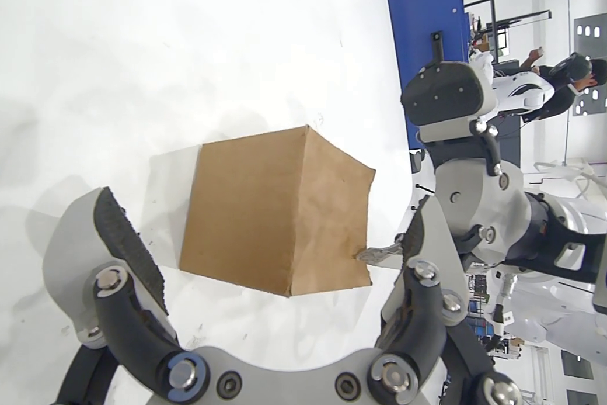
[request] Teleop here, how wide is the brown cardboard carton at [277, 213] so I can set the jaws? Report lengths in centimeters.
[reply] Close to 7.6 centimeters.
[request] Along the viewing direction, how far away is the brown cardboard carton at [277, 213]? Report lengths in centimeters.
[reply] Looks like 13.1 centimeters.
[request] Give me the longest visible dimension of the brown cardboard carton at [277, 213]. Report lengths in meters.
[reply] That's around 0.112 meters.
